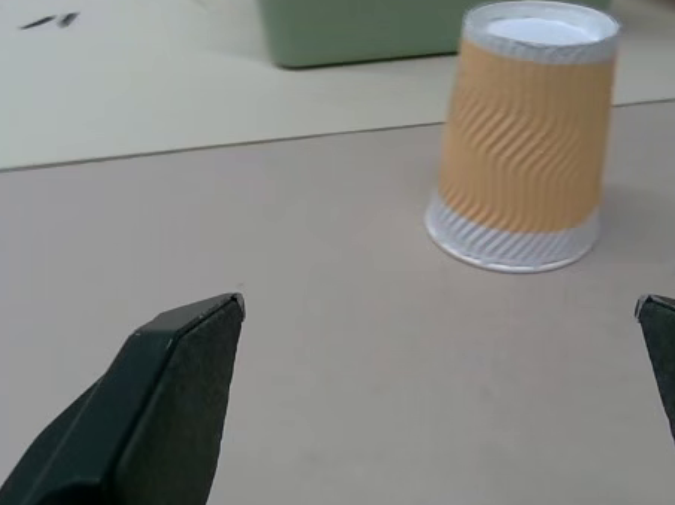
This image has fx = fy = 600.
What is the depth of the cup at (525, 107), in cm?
21.8
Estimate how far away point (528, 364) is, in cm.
19.1
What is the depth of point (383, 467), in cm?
16.1
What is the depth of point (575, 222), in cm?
22.7
